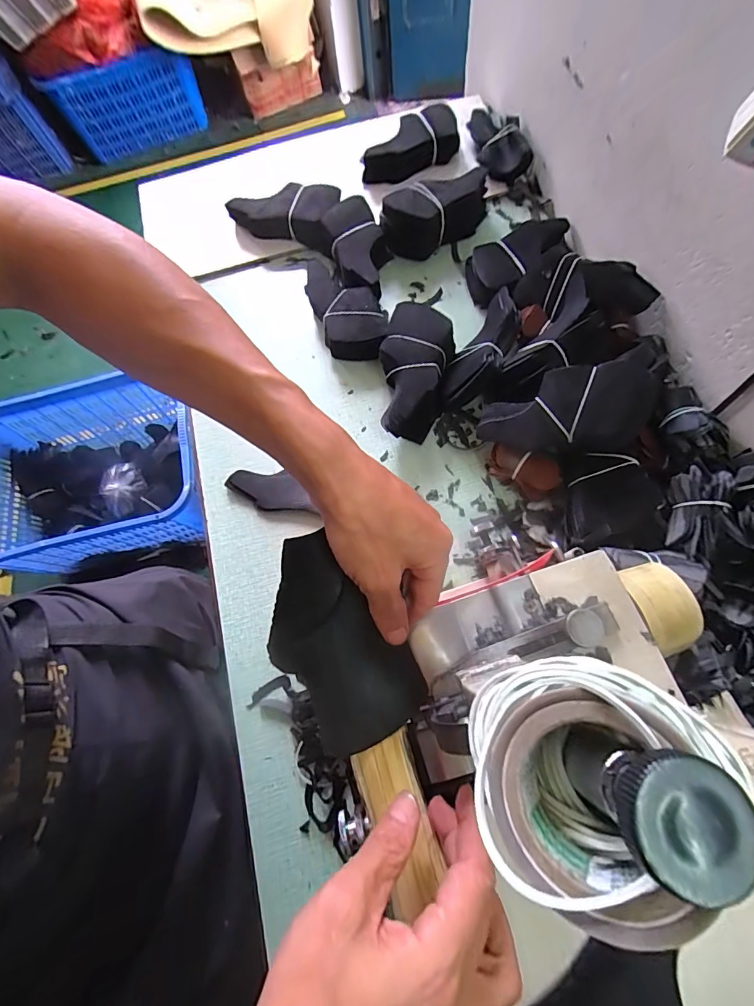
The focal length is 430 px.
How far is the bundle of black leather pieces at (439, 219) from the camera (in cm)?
59.0
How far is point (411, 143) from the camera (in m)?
0.607
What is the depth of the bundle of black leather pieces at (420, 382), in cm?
50.5
